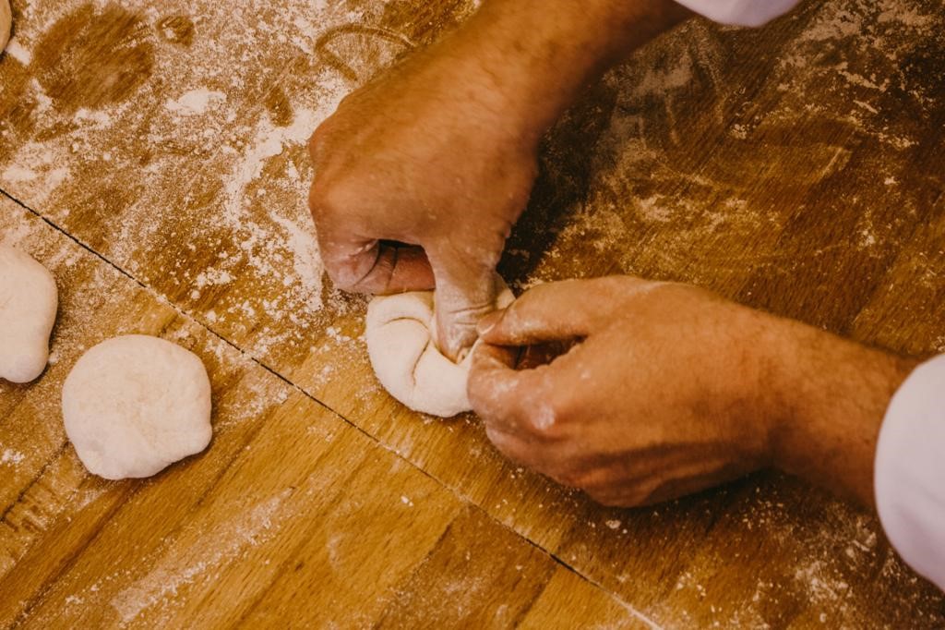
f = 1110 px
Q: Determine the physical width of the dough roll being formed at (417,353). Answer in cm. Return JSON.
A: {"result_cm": 7.0}
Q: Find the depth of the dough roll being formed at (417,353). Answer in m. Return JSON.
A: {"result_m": 0.565}
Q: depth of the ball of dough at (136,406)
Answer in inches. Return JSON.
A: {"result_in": 22.4}
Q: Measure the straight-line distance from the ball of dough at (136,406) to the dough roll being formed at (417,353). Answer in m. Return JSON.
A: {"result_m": 0.146}
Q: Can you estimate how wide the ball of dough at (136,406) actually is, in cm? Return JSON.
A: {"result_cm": 7.6}
